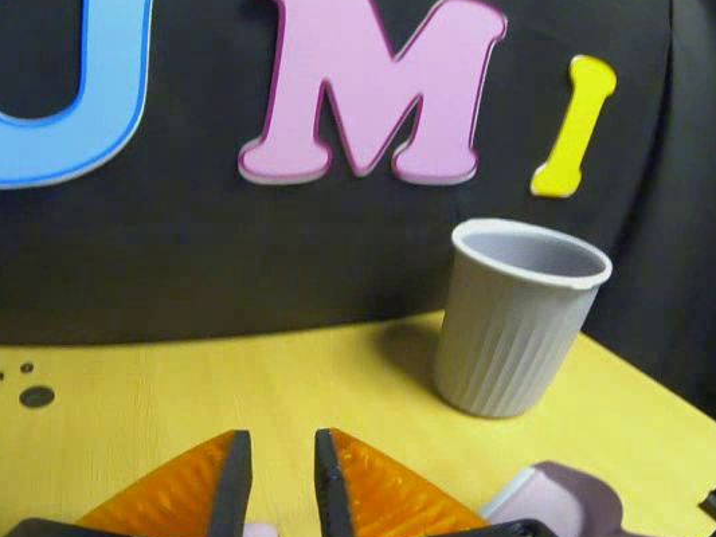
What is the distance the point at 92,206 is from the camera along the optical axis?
1.131 ft

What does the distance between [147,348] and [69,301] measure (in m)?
0.140

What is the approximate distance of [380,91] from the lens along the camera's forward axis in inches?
16.21

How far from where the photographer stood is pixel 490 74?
46.6 centimetres

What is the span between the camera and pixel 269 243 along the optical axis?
460 mm

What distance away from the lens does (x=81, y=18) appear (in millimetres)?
239

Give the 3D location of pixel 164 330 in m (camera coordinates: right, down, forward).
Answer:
(-0.226, 0.088, 0.467)

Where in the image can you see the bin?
(516, 314)

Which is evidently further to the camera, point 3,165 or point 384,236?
point 384,236

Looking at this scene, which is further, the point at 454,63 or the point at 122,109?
the point at 454,63

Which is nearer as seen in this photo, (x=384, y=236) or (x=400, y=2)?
(x=400, y=2)

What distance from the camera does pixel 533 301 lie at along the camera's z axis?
1.244 ft

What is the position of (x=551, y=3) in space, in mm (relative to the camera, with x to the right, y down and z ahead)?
(292, -396, 442)

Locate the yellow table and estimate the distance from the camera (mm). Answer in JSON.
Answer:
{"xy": [116, 422], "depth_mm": 387}

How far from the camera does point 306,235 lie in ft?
1.563

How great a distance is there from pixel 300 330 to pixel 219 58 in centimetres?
39.9

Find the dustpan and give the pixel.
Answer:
(572, 509)

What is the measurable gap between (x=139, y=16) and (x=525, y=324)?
18.34 inches

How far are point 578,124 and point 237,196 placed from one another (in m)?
0.511

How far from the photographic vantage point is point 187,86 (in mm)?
327
